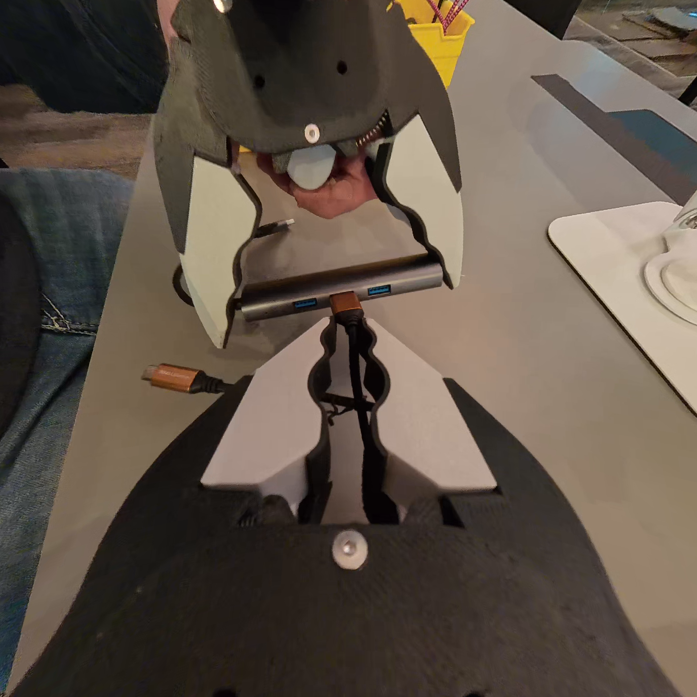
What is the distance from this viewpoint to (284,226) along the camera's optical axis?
28.9 centimetres

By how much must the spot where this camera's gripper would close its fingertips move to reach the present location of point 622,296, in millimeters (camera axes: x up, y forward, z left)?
(30, 97, -234)

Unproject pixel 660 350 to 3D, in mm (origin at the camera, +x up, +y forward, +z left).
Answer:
(-2, 224, -239)

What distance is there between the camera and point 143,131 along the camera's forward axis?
5.471ft

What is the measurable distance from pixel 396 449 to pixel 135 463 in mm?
188

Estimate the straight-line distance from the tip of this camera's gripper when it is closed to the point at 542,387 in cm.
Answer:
15.8

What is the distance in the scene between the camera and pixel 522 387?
0.212 meters

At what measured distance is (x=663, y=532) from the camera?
16.9cm

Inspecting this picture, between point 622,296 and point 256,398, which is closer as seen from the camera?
point 256,398

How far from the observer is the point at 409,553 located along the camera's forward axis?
0.049m

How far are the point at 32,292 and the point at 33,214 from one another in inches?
4.03

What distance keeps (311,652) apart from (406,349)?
8.4 centimetres

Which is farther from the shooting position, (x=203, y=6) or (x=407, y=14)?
(x=407, y=14)

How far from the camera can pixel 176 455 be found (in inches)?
2.72

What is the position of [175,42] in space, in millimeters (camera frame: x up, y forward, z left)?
(103, 98, 58)

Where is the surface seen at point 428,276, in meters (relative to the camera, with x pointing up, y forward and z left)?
(0.040, 0.162, -0.044)

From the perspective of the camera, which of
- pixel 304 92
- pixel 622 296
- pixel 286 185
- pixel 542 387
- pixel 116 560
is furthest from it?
pixel 622 296

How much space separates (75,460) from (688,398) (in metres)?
0.411

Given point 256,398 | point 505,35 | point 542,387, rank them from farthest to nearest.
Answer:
point 505,35 → point 542,387 → point 256,398

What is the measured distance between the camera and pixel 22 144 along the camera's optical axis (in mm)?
1574

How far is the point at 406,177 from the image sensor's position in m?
0.135

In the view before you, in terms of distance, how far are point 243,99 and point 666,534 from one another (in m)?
0.303

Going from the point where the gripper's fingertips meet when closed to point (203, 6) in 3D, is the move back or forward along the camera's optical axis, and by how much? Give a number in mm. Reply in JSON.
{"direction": "back", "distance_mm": 60}

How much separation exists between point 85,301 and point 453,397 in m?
0.334

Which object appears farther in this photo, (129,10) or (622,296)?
(622,296)

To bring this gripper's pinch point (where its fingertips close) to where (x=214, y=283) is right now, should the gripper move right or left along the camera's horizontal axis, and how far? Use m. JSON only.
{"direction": "left", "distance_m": 0.065}

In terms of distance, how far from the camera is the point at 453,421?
0.260ft
